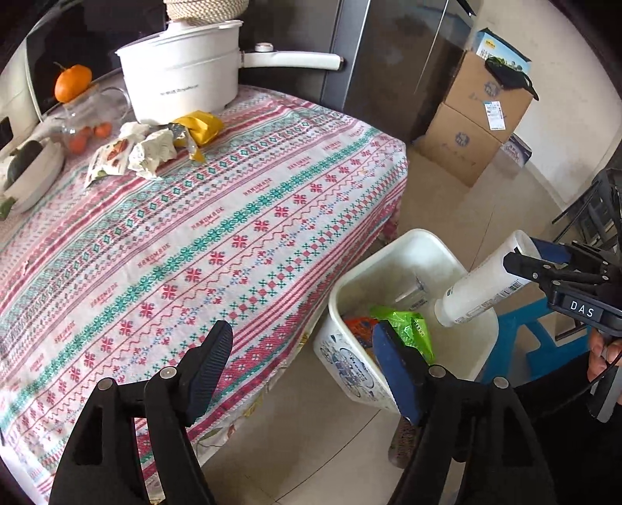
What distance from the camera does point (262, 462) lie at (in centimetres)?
35.6

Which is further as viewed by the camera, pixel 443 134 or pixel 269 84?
pixel 443 134

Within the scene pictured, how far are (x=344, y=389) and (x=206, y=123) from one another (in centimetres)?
52.8

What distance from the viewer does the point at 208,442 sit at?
177mm

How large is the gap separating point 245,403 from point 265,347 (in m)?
0.07

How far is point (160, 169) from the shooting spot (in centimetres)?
27.7

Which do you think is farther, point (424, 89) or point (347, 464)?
point (424, 89)

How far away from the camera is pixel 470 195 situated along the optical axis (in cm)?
90.7

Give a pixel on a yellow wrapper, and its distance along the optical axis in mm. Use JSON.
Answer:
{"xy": [202, 128], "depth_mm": 284}

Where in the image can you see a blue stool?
(562, 355)

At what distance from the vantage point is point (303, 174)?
0.958 ft

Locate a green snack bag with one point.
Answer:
[408,324]

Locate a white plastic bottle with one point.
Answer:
(482, 285)

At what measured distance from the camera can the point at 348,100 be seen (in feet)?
1.51

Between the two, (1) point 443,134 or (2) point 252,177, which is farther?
(1) point 443,134

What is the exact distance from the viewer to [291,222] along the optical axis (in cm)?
25.3

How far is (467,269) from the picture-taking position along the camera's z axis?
26.61 inches

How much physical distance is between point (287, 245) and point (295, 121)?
25.6 centimetres

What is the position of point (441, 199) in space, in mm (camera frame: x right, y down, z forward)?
(552, -256, 834)

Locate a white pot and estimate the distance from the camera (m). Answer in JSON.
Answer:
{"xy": [182, 81], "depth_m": 0.258}

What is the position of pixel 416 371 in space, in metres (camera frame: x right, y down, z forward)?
(0.036, 0.035, 0.066)

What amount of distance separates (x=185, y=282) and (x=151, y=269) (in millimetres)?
43
